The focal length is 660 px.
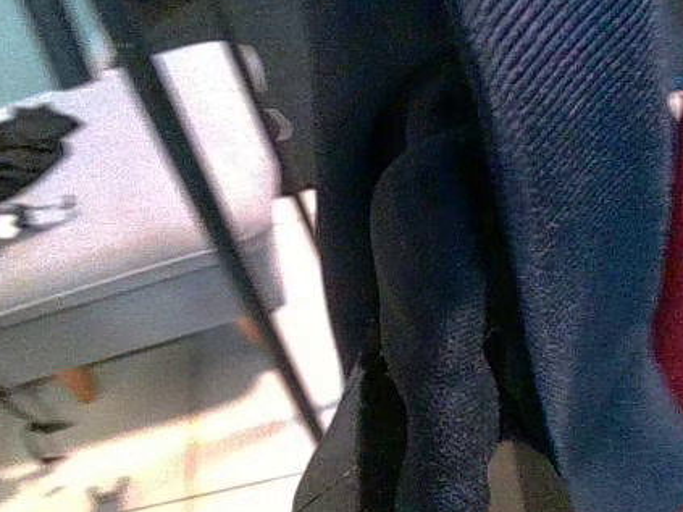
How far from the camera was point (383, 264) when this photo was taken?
76mm

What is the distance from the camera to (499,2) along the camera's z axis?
0.206 ft

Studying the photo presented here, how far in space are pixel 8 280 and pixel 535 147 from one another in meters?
0.87

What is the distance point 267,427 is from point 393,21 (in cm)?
98.3

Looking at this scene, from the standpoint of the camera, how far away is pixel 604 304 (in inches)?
3.31

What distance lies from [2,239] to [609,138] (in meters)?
0.92

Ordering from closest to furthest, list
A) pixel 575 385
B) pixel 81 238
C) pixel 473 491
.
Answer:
1. pixel 473 491
2. pixel 575 385
3. pixel 81 238

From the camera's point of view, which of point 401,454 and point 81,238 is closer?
point 401,454

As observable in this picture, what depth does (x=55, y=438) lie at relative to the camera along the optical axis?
3.541ft

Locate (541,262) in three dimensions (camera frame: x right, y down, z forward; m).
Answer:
(0.022, 0.001, 0.072)

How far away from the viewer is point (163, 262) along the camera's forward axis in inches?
32.24

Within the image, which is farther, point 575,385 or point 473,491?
point 575,385

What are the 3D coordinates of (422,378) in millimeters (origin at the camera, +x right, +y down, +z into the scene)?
(8, 13, 67)

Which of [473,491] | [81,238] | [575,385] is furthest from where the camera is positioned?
[81,238]

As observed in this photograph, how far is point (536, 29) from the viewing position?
0.07 m

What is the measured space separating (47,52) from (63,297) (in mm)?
642

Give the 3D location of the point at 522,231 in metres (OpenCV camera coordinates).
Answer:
(0.019, -0.003, 0.070)

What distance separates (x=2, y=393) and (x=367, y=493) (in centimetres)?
96.7

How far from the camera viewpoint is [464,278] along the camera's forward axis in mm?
69

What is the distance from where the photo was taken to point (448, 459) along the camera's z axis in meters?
0.06

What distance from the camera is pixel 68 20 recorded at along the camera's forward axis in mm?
241
